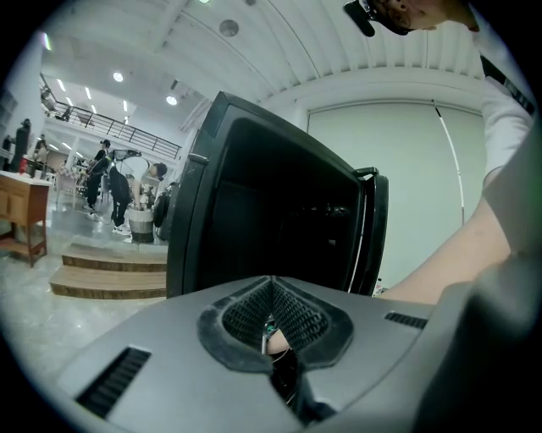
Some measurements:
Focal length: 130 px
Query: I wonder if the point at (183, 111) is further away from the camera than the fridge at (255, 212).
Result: yes
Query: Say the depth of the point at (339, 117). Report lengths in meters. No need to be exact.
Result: 1.43 m
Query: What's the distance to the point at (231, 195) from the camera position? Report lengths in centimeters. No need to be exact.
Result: 45 cm
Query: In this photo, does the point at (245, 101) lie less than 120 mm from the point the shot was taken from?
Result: no
